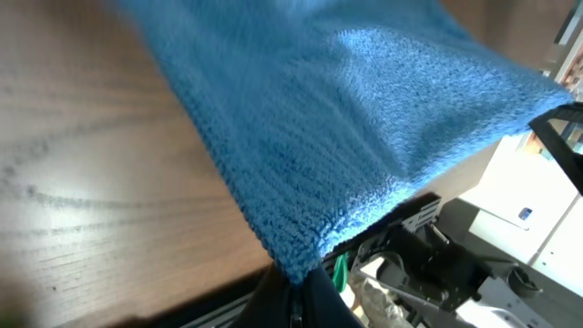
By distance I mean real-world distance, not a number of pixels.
The segment joining the spot at pixel (461, 212) and the spot at pixel (223, 311) has a length of 392.2 cm.
The distance between the lens and the spot at pixel (461, 212) is 359.3 cm.
The Euclidean distance from the spot at pixel (206, 209) to the spot at pixel (416, 236) measures 35.9 cm.
Comparing the spot at pixel (206, 209) and the spot at pixel (223, 311), the more distant object is the spot at pixel (223, 311).
